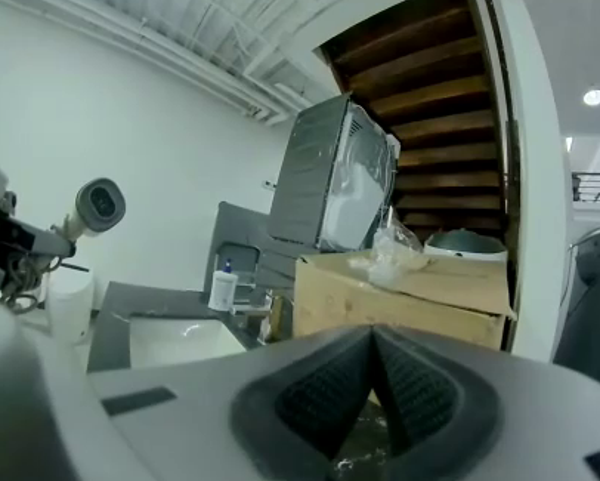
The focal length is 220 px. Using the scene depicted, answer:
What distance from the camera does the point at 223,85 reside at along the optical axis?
6.797 ft

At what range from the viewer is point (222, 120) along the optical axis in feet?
8.095

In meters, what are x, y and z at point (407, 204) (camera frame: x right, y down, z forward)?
(1.168, -0.384, 2.223)

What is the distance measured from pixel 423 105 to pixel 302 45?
1.107 m

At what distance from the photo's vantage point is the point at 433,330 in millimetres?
313

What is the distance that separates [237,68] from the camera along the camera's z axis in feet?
6.940

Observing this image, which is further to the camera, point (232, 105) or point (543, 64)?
point (232, 105)

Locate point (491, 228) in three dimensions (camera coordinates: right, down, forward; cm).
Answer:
(184.2, -7.2, 163.6)

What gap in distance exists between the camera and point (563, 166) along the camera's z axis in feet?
0.870

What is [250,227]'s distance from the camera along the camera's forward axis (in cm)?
270.5

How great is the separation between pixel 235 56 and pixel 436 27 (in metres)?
2.044

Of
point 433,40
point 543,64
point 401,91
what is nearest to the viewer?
point 543,64

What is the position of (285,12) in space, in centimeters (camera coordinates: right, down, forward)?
(-27.0, -183.5, 134.6)

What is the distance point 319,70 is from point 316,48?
215 millimetres

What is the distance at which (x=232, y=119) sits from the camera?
2529mm

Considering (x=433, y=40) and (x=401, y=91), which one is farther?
(x=401, y=91)

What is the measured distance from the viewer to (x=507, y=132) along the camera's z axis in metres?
1.096

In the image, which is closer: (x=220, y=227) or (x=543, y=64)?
(x=543, y=64)

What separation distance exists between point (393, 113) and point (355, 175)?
39.75 inches

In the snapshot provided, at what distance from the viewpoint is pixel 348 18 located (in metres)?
1.051

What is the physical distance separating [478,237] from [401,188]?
1.279 meters

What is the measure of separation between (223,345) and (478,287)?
672 millimetres

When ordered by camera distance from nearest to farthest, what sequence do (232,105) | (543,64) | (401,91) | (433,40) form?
(543,64), (433,40), (401,91), (232,105)
